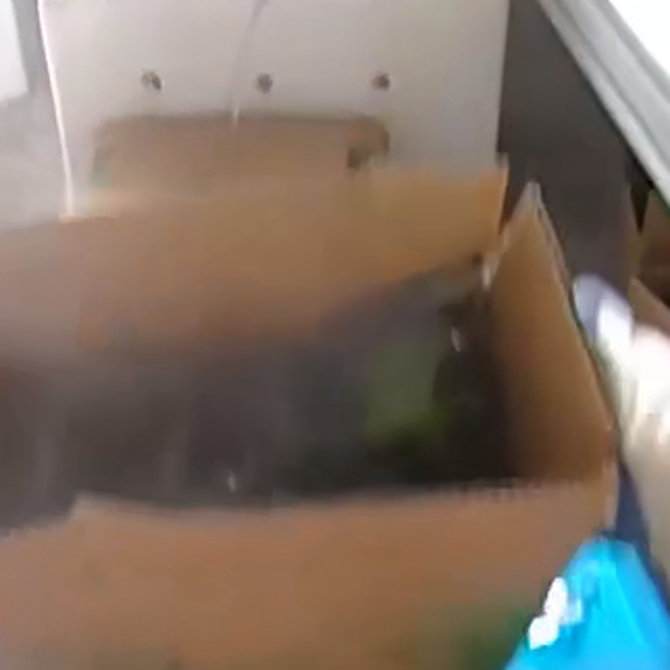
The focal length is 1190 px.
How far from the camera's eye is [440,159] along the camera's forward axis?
4.565 ft

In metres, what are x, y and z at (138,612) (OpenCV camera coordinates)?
(-0.057, 0.081, 0.339)

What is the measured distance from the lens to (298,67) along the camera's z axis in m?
1.336

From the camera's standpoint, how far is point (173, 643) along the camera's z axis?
364 millimetres

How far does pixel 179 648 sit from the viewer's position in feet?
1.205

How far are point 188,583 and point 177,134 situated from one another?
1.039m

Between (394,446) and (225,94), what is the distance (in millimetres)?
998

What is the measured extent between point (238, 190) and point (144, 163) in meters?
0.121

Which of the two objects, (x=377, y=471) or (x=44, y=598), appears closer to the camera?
(x=44, y=598)

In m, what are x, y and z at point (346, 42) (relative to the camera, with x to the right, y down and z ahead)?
(0.011, -0.319, 1.332)

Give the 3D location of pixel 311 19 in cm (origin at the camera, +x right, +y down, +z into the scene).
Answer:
(-2.7, -34.0, 131.3)

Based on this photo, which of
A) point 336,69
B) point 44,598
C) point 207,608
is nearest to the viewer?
point 44,598

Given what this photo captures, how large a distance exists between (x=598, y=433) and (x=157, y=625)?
0.141m

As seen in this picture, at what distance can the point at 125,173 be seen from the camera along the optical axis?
1.314 meters

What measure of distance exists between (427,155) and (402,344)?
40.50 inches

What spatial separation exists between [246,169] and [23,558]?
1087mm

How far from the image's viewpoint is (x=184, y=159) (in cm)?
133.4

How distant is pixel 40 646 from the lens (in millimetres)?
343

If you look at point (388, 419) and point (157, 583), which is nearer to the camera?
point (157, 583)

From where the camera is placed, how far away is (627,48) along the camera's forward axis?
97.7cm

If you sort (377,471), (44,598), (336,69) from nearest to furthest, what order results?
(44,598), (377,471), (336,69)

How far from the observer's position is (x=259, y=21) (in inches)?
51.06

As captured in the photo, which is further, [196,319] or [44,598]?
[196,319]
